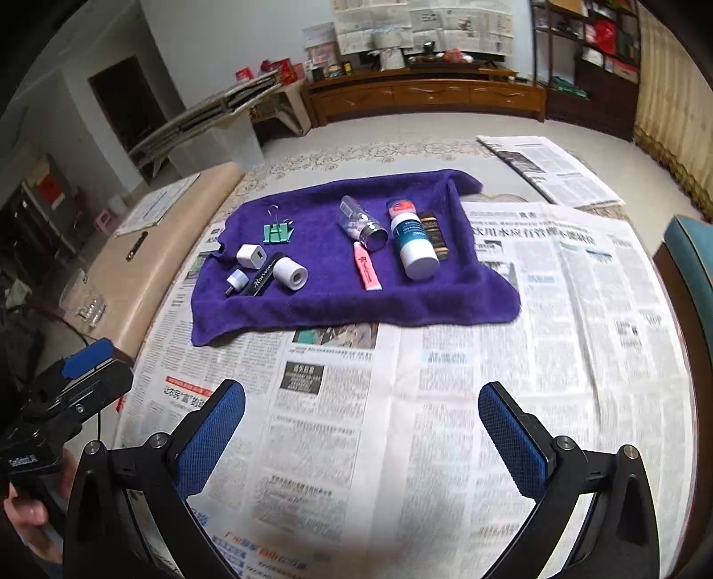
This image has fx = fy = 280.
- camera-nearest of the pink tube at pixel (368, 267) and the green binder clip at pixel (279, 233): the pink tube
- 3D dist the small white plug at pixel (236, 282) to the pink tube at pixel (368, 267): 0.164 meters
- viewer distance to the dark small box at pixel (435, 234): 0.300 meters
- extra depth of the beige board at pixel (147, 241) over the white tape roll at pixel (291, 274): 0.130 meters
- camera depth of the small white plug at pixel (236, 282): 0.314 meters
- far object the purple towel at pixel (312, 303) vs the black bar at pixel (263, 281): the black bar
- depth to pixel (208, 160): 1.267 meters
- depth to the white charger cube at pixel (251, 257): 0.324 meters
